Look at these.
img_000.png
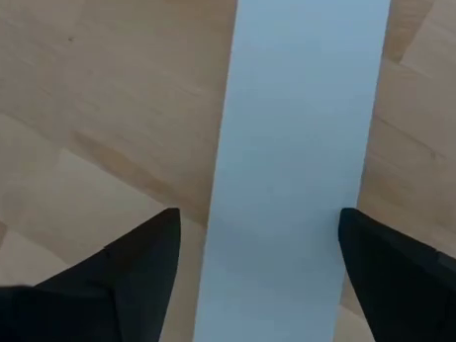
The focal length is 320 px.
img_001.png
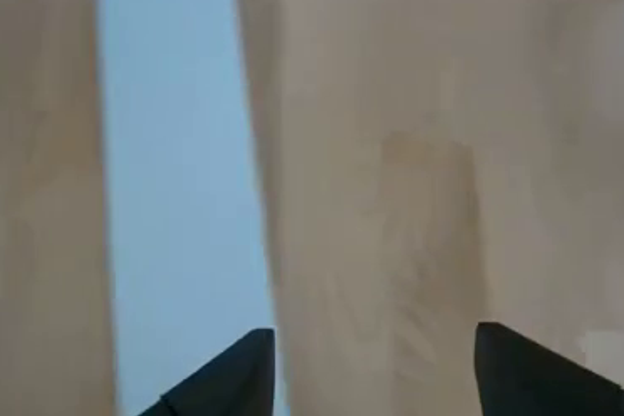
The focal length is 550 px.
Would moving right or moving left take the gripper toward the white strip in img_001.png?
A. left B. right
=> A
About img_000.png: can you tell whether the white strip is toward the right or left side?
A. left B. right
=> B
